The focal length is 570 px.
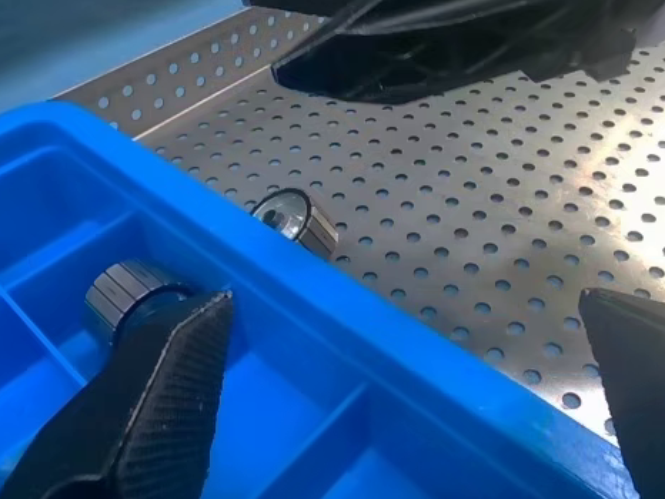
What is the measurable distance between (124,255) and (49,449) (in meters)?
0.15

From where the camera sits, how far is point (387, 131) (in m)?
0.31

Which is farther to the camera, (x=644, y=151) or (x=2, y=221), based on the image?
(x=644, y=151)

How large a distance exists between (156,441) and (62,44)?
41.5cm

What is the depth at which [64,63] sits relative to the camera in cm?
38.6

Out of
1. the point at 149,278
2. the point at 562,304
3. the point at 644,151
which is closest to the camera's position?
the point at 149,278

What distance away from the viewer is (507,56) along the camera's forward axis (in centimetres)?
12.9

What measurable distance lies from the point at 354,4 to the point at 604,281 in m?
0.16

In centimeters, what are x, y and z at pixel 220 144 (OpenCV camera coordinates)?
(-6.1, -5.8, 31.0)

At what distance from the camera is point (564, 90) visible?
32.2 centimetres

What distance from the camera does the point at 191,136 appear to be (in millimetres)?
320

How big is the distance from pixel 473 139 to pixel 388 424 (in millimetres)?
188

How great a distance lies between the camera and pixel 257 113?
0.33 metres

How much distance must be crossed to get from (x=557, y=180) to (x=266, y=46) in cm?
20.7

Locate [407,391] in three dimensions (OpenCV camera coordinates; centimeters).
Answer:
(1.9, 3.6, 13.8)

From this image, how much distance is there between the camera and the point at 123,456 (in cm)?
6.1

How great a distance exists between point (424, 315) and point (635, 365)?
131mm

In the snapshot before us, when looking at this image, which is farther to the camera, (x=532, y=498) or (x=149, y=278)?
(x=149, y=278)

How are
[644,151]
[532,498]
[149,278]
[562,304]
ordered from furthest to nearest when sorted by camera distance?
[644,151] → [562,304] → [149,278] → [532,498]

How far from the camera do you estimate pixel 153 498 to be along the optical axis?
68 mm

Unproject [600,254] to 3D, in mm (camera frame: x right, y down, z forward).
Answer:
(113, 2, 230)

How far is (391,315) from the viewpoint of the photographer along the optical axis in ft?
0.47

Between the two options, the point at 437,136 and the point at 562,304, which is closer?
the point at 562,304
